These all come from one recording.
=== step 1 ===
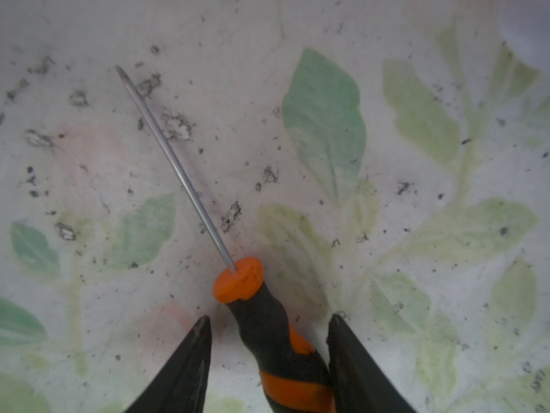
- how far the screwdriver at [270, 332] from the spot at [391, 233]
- I get 6.2 centimeters.
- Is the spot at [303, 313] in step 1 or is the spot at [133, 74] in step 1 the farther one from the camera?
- I'd go with the spot at [303, 313] in step 1.
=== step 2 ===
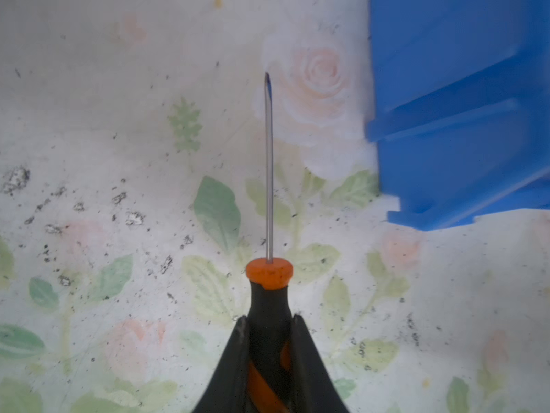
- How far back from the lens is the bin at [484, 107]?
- It's roughly 10.1 centimeters from the lens.
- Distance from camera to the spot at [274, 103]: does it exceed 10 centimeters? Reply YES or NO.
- YES
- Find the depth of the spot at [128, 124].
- Maybe 15.1 centimeters.
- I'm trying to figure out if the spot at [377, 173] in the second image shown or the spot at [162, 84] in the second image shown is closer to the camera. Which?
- The spot at [162, 84] in the second image shown is the nearer one.
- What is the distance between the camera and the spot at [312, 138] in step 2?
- The camera is 18.1 centimeters from the spot at [312, 138] in step 2.
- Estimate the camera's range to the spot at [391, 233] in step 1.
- 10.0 centimeters.
